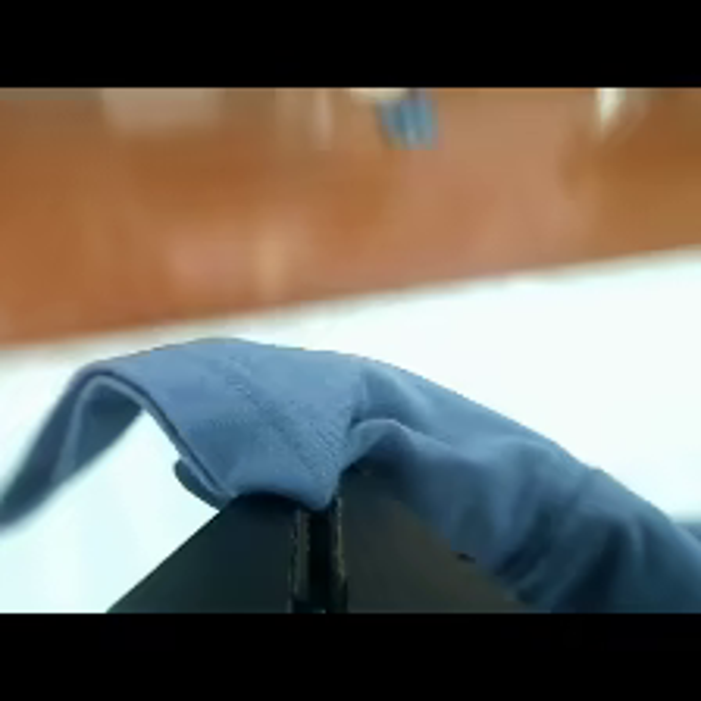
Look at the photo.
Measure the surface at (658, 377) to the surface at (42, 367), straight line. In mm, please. Just about 670 mm.
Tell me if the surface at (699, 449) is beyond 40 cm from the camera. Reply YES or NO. YES
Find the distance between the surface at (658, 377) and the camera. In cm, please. The depth is 85.9 cm.
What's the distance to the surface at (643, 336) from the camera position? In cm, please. 89.8 cm.
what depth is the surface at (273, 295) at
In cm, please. It's roughly 85.1 cm from the lens.
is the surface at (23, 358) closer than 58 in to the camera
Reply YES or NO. YES
